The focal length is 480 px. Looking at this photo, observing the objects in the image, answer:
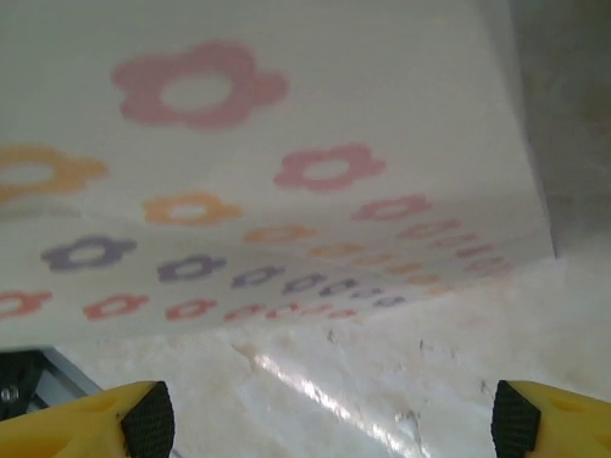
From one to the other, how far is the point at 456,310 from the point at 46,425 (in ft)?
0.71

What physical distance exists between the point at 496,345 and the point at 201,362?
0.19 meters

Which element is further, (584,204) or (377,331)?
(377,331)

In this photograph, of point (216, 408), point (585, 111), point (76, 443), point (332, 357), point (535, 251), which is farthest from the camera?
point (216, 408)

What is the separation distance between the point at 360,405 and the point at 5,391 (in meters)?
0.31

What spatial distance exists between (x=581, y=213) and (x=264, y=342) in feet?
0.64

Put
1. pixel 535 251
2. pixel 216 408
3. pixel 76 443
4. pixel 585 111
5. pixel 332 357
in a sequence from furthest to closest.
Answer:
pixel 216 408 → pixel 332 357 → pixel 585 111 → pixel 535 251 → pixel 76 443

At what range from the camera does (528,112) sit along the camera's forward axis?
0.815 feet

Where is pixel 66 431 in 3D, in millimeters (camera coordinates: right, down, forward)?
(-35, 30, 73)

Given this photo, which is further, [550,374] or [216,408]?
[216,408]

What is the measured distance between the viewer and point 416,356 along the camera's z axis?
0.850 ft

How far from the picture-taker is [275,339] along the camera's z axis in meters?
0.30

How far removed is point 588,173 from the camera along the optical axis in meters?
0.23

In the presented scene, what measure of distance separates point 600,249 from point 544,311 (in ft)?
0.13

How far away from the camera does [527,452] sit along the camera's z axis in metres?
0.08

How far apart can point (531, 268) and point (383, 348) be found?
0.297 ft

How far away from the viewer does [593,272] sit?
225 millimetres

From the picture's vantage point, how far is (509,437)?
85mm

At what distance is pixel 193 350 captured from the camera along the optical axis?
33.0 cm

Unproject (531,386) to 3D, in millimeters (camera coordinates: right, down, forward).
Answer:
(40, 28, 84)

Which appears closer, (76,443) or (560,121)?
(76,443)

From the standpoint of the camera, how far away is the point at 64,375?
0.39 meters

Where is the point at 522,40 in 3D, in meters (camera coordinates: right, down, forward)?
(0.119, -0.103, 0.255)
